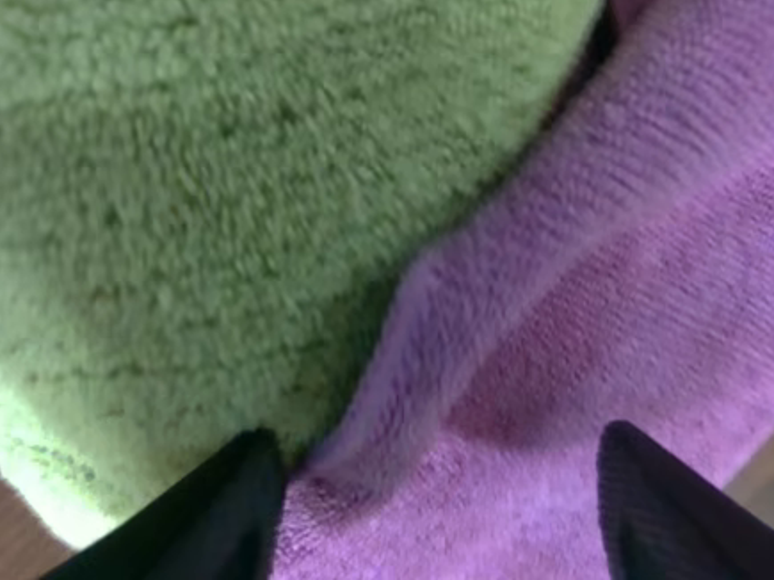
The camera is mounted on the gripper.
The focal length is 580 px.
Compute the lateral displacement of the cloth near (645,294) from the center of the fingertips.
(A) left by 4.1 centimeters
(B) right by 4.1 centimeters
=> B
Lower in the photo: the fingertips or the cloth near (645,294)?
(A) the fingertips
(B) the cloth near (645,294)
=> A
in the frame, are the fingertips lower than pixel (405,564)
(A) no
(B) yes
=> A
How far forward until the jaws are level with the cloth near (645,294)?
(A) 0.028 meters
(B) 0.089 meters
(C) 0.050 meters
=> A
